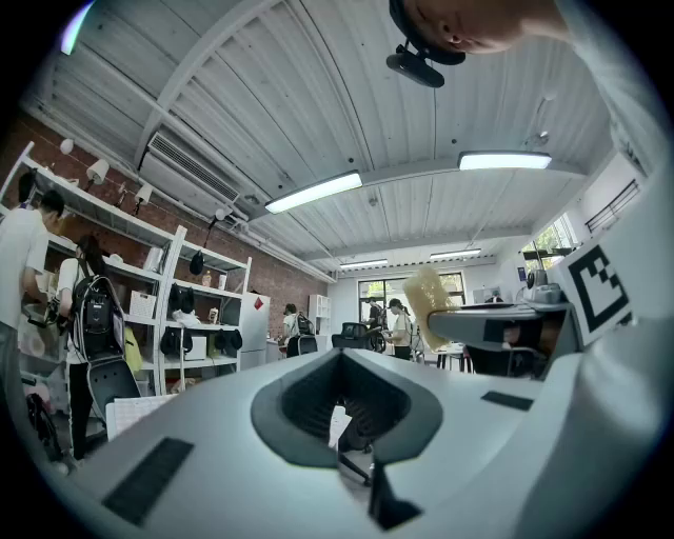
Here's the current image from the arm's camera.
Input: If you measured straight from the point at (223,337) to the sponge at (428,299) with a ruler, what would you get?
[A] 21 ft
[B] 7 ft
[C] 12 ft
[D] 4 ft
Output: B
Input: I'd like the distance from the camera to the point at (223,337).
[A] 5 ft
[B] 3 ft
Output: A
Input: The point at (296,234): how much farther than the sponge at (428,299)?
[A] 20 ft
[B] 10 ft
Output: B
